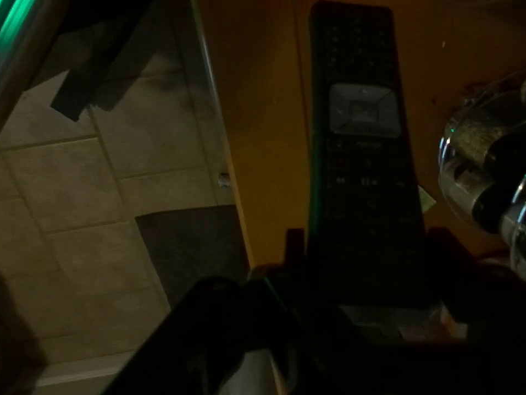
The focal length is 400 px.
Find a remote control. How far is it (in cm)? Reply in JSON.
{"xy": [366, 224], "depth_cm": 15.8}
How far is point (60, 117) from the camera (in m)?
1.264
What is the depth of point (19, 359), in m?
1.778
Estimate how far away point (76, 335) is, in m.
1.741
